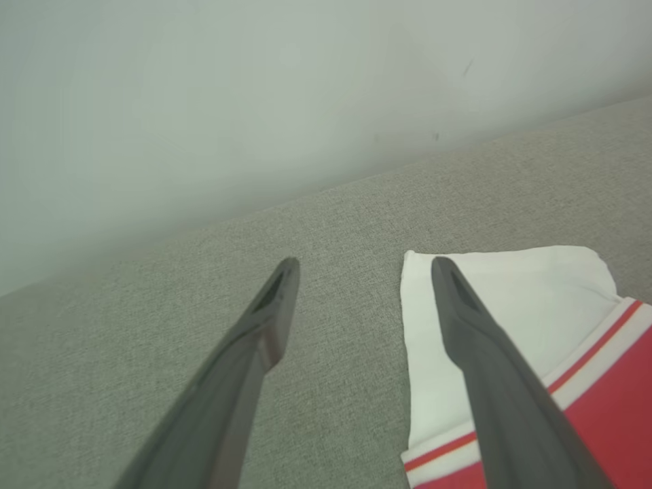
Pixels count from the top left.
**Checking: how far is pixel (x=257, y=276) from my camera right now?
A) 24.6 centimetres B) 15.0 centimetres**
A)

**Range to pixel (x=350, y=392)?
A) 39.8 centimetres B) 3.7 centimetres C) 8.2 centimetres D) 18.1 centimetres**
D)

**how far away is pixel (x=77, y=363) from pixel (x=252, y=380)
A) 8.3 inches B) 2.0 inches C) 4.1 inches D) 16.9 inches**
A)

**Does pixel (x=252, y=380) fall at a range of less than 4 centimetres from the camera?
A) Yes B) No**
B)

